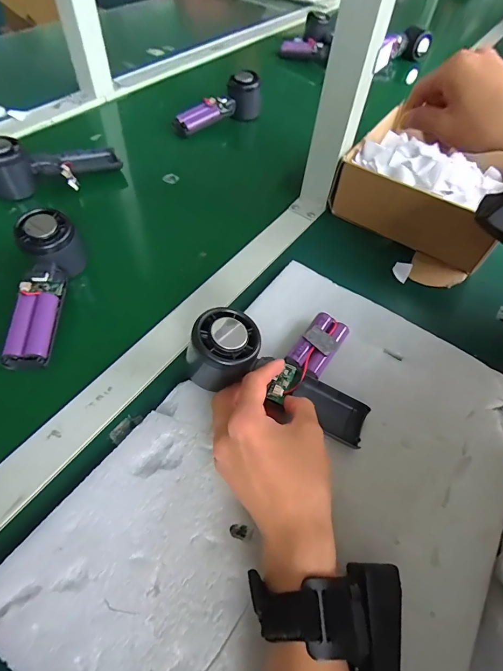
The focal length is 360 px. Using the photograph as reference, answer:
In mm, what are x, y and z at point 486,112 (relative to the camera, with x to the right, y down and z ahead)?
(186, -175, 292)

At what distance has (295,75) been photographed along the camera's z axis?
813 mm

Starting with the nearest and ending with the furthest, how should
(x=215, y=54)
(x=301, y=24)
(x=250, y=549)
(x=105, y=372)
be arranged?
(x=250, y=549) < (x=105, y=372) < (x=215, y=54) < (x=301, y=24)

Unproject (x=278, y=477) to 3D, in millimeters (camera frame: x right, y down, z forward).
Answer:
(17, 90, 220)

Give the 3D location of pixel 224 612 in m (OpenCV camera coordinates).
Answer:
(-0.017, 0.180, 0.223)

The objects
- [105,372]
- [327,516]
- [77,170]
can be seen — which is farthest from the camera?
[77,170]

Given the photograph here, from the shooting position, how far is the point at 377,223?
462 millimetres

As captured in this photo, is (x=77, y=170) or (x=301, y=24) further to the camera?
(x=301, y=24)

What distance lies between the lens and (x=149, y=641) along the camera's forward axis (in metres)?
0.211

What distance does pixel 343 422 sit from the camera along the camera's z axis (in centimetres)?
30.1

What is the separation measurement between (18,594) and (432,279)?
1.584 feet

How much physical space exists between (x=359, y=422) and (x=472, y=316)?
0.721 feet

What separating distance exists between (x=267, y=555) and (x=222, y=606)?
5.1 cm

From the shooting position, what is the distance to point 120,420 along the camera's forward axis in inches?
12.06

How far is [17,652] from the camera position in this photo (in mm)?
205

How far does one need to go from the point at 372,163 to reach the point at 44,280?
1.313 ft

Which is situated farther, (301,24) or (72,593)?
(301,24)

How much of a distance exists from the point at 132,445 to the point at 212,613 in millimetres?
130

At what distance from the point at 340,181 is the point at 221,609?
0.458 metres

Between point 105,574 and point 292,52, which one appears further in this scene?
point 292,52

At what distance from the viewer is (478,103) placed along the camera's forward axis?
11.55 inches

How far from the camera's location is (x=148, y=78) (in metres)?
0.703

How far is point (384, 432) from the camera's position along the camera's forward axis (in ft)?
1.008
